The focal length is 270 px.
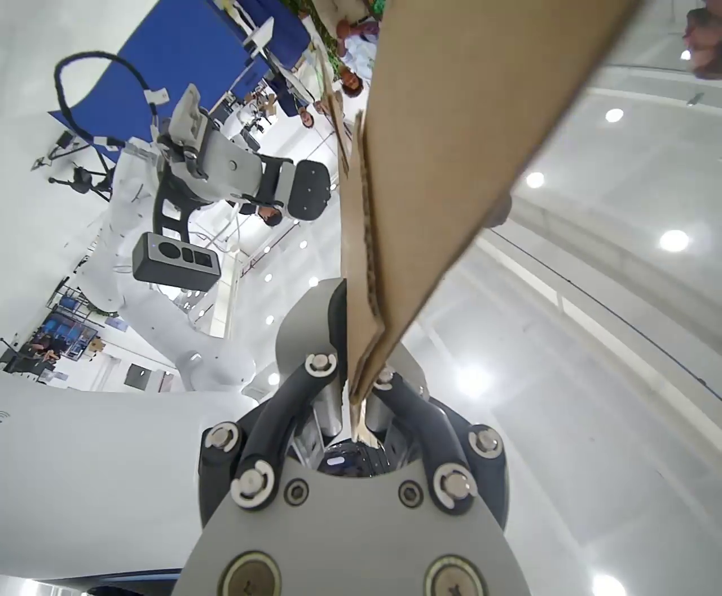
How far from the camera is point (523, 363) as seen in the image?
400.4 centimetres

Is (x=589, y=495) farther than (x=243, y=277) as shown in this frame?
No

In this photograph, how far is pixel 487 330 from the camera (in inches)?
182.00

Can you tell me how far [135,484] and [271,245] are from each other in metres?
8.315

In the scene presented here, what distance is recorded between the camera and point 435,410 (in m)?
0.080

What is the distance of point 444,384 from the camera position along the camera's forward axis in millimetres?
4680

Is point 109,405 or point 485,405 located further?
point 485,405

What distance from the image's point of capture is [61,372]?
476.5 centimetres

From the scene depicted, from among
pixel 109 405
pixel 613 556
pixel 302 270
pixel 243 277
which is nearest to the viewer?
pixel 109 405

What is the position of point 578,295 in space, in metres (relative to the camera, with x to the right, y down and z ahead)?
(2.880, -0.125, 3.310)

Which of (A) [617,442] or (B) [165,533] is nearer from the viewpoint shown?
(B) [165,533]

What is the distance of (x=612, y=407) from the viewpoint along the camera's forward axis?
2.779 meters

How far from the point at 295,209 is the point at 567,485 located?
170.67 inches

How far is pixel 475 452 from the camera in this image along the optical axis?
0.225ft

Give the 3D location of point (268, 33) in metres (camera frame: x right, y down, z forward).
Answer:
(-0.593, -1.928, 1.788)

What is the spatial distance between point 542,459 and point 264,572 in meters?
4.506

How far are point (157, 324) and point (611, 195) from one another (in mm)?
4649

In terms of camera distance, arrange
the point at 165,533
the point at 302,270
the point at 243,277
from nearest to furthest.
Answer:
the point at 165,533 → the point at 302,270 → the point at 243,277

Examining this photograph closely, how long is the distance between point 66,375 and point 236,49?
684.7cm

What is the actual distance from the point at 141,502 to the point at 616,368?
13.621 feet

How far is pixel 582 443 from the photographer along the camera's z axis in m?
2.961

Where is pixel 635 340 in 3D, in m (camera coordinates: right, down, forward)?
(2.856, 0.354, 2.523)

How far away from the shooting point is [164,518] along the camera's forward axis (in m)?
0.284
